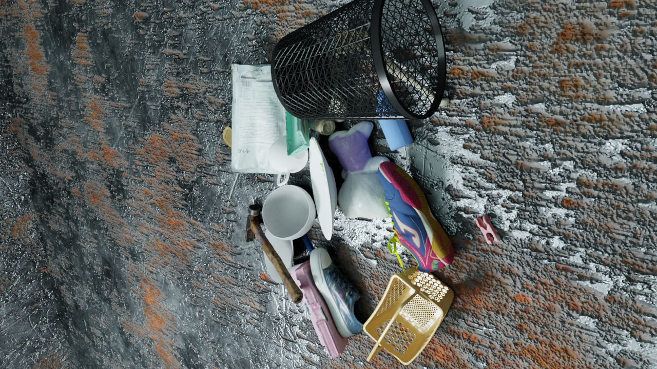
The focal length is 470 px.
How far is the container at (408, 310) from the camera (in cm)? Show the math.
Edges: (419, 271), (367, 361)
True size ≈ 21.6 cm
Apparent size = √((419 − 367)² + (361 − 271)²) = 104 px
Depth = focal length × true size / apparent size = 470 × 21.6 / 104 = 97.6 cm
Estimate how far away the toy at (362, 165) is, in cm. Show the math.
Edges: (359, 122), (376, 219)
True size ≈ 20.9 cm
Apparent size = √((376 − 359)² + (219 − 122)²) = 98 px
Depth = focal length × true size / apparent size = 470 × 20.9 / 98 = 100.2 cm
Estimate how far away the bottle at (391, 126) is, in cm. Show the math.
Edges: (377, 89), (403, 147)
True size ≈ 12.5 cm
Apparent size = √((403 − 377)² + (147 − 89)²) = 64 px
Depth = focal length × true size / apparent size = 470 × 12.5 / 64 = 91.8 cm
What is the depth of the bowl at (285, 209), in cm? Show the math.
Edges: (288, 184), (288, 240)
True size ≈ 13.6 cm
Apparent size = 240 − 184 = 56 px
Depth = focal length × true size / apparent size = 470 × 13.6 / 56 = 114.1 cm
